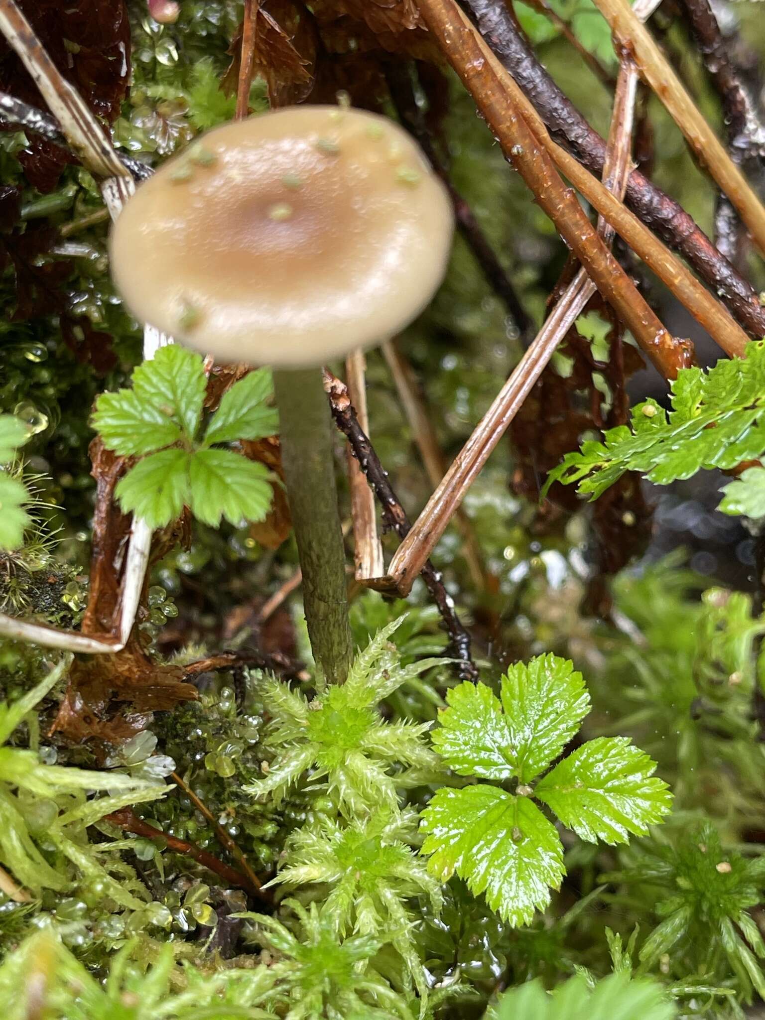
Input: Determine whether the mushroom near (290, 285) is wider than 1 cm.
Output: yes
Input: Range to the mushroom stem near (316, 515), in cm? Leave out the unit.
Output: 11.9
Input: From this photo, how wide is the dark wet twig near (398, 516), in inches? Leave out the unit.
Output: 0.1
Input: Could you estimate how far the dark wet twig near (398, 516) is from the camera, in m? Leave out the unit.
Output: 0.134
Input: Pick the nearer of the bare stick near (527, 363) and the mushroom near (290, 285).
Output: mushroom
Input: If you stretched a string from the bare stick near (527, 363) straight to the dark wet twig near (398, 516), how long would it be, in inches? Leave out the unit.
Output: 1.0
